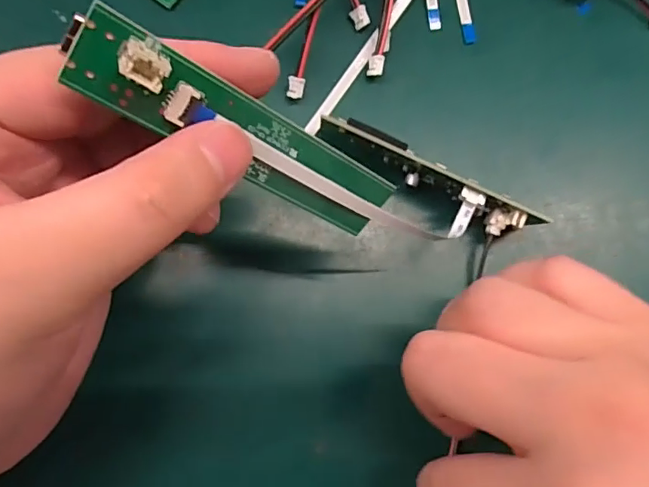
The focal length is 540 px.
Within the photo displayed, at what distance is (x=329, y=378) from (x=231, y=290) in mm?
47

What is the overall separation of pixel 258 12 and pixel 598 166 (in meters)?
0.142

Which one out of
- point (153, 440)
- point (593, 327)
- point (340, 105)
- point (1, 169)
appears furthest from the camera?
point (340, 105)

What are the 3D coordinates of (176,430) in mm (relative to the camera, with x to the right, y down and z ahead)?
(-52, 65, 182)

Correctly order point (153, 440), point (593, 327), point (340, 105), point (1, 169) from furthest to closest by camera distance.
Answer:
point (340, 105), point (153, 440), point (593, 327), point (1, 169)

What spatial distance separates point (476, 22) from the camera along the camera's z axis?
8.48 inches

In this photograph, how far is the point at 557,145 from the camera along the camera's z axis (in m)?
0.213

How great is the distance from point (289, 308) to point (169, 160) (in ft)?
0.324

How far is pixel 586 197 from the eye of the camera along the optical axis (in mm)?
209

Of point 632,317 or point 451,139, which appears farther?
point 451,139

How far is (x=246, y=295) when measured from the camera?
7.52 inches

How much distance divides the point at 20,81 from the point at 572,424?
0.136m

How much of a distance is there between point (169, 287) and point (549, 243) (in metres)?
0.139

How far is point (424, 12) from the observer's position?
21.2 cm

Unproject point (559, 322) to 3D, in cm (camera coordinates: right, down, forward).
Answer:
(5.8, 2.0, 13.5)

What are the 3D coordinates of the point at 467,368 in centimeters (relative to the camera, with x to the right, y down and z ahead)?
(3.5, 3.0, 13.2)

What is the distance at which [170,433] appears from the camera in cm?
18.2

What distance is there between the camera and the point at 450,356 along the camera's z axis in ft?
0.441

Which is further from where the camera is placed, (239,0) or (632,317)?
(239,0)

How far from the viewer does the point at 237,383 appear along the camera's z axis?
7.49 inches

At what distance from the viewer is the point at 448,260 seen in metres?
0.195

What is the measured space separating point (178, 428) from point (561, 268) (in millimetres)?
133
